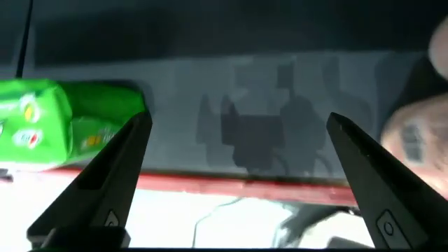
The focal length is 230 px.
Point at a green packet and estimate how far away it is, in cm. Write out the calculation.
Location: (63, 118)
Edge pixels: (72, 84), (72, 162)
Apparent span = 162 - 84 = 78 px
True span: about 6.2 cm
Distance = focal length * true span / apparent span = 230 * 6.2 / 78 = 18.3 cm
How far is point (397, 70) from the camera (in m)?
0.230
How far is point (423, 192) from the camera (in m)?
0.076
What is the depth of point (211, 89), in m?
0.257
